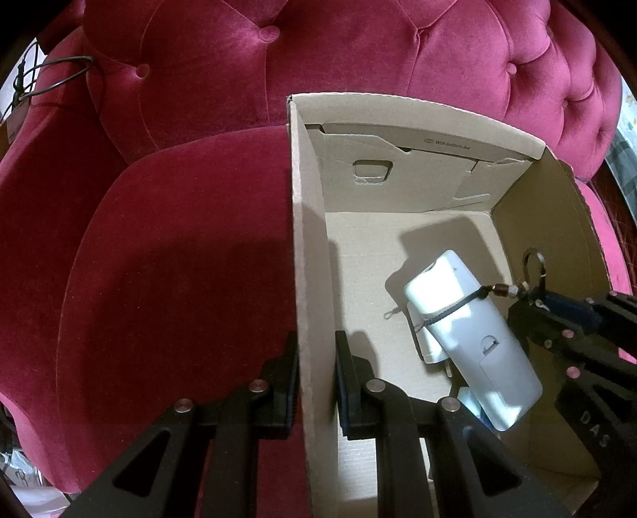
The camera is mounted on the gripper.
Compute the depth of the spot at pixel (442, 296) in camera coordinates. 0.136m
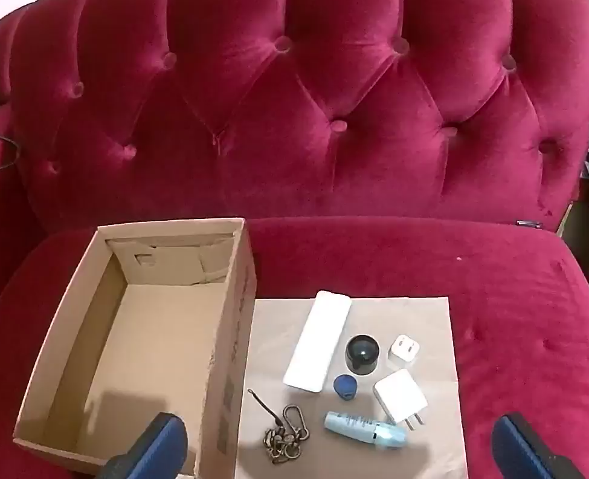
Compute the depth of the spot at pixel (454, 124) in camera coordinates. 0.535m
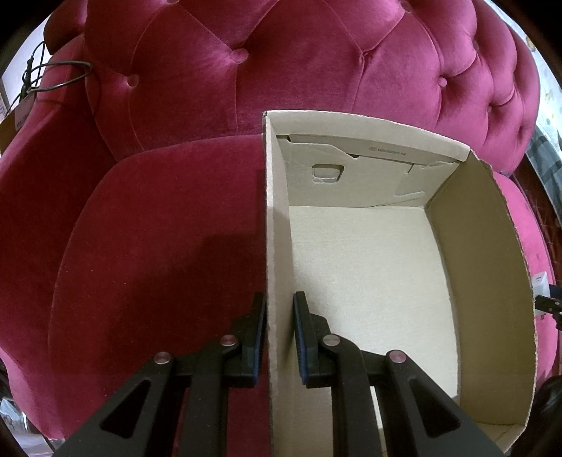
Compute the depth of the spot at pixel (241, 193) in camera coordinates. 0.251m
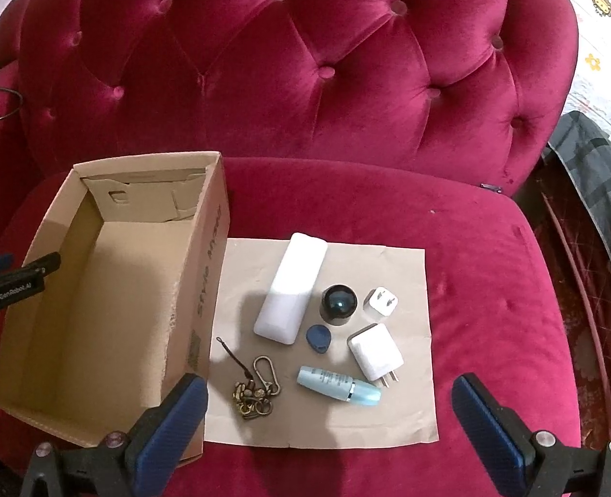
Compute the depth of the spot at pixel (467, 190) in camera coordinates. 0.482m
